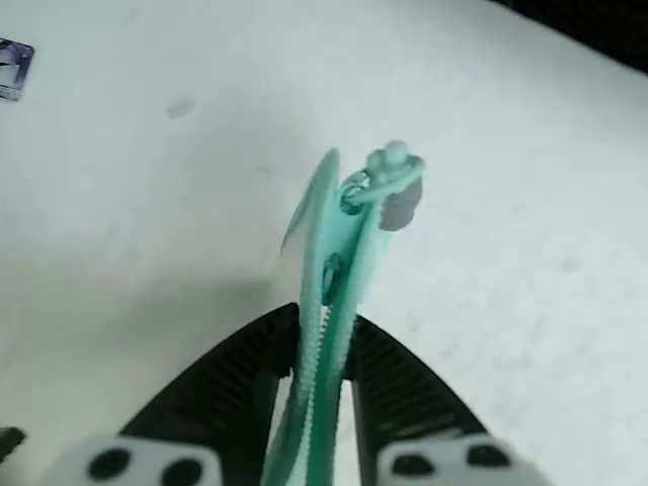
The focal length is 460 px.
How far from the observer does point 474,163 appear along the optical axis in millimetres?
367

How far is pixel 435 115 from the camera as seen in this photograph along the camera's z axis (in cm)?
37.8

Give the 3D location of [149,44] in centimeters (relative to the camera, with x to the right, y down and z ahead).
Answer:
(-15.9, -17.3, 39.7)

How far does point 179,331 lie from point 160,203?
103 mm

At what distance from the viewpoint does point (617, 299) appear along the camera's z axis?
0.338 meters

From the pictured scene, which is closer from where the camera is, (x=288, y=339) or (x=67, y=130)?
(x=288, y=339)

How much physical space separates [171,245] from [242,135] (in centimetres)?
10.6

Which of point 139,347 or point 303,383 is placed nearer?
point 303,383

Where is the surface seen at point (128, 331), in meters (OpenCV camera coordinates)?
(-0.149, 0.064, 0.334)

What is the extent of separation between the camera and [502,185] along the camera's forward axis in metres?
0.362

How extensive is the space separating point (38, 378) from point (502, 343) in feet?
1.089

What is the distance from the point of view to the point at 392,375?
10.7cm

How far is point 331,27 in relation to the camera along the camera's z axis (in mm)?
399

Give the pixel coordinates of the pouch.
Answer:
(324, 232)

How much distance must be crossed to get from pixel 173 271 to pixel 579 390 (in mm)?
306

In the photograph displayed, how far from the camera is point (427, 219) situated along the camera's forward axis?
1.166ft

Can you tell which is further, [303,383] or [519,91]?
[519,91]

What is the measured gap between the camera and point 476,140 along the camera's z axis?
0.372 meters
